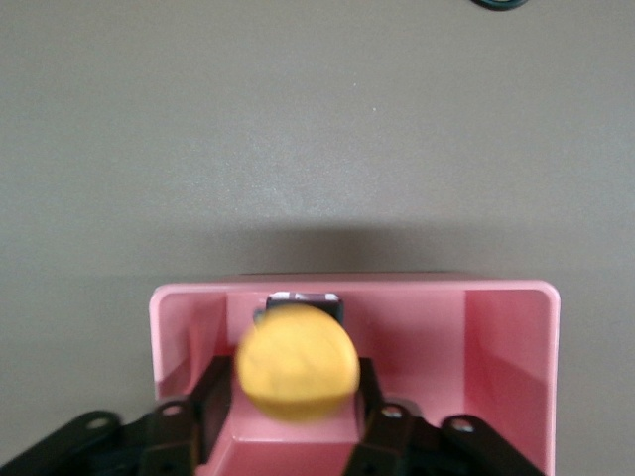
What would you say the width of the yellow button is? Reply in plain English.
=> roughly 1.6 inches
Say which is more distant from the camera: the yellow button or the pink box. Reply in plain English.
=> The pink box sits farther back.
